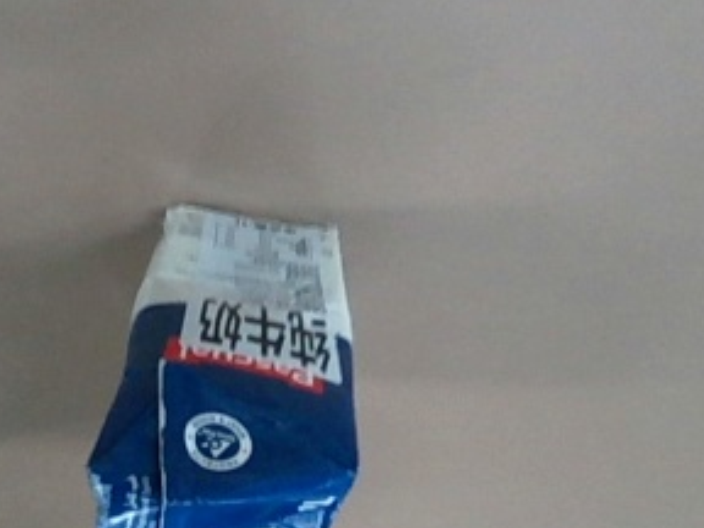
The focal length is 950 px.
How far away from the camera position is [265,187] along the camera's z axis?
405 mm

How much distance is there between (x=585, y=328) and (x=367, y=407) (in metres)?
0.106

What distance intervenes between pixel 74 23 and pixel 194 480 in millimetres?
219

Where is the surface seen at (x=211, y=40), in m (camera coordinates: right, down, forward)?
(-0.057, -0.091, 0.378)

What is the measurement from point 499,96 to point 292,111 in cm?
8.6

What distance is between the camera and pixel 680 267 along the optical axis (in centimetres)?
43.9

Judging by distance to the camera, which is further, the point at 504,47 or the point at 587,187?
the point at 587,187

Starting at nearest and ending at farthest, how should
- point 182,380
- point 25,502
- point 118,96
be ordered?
point 182,380 → point 118,96 → point 25,502

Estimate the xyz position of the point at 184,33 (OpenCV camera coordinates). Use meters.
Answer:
(-0.068, -0.093, 0.376)

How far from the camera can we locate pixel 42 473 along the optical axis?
1.475 feet

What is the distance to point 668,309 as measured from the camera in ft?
1.464

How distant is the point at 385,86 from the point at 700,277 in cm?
16.9

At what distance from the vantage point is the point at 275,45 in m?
0.382

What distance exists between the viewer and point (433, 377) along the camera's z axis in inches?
17.67

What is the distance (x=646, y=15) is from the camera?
0.393 metres

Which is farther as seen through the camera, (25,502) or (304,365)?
(25,502)

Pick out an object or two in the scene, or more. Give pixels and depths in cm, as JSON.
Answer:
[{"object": "milk", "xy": [223, 448], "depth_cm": 23.9}]

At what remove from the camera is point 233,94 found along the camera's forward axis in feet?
1.273
